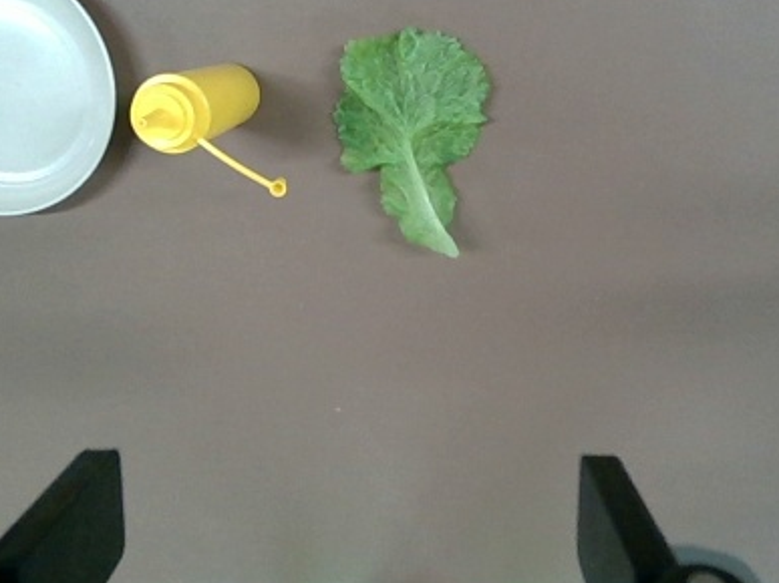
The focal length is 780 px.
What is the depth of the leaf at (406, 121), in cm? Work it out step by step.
Physical size ≈ 13.7 cm
Edge pixels: (388, 212), (425, 33)
Size in pixels = √((425 - 388)² + (212 - 33)²) = 183 px
Depth = focal length × physical size / size in pixels = 780 × 13.7 / 183 = 58.4 cm
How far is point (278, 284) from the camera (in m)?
0.634
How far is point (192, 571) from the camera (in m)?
0.702
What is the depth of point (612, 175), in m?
0.600
